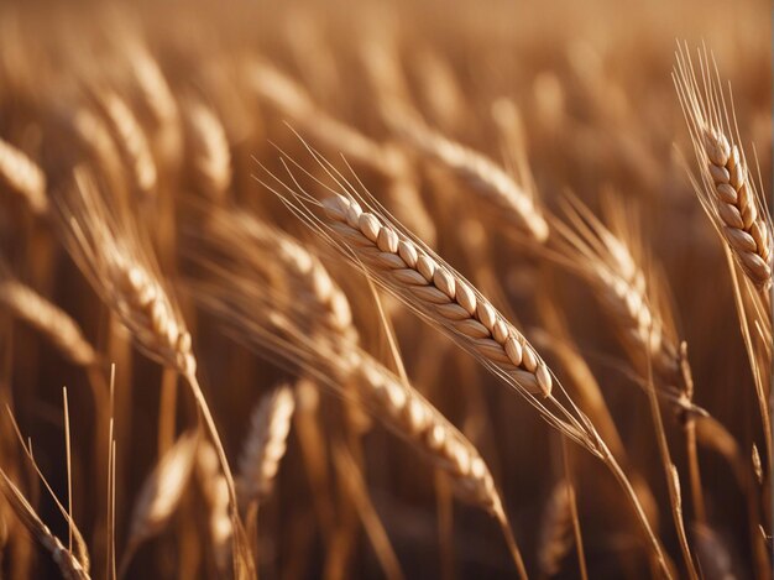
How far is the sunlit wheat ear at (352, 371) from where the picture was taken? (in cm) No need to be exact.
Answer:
About 41 centimetres from the camera.
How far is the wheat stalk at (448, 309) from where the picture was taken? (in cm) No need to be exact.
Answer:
About 36 centimetres from the camera.
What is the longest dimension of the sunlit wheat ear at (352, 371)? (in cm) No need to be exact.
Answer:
13 centimetres, roughly.
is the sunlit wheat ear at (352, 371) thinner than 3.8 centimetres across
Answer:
yes
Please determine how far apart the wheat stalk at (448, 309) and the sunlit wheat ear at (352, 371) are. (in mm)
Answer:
About 60 millimetres.
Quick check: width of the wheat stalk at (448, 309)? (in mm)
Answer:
Roughly 15 millimetres.
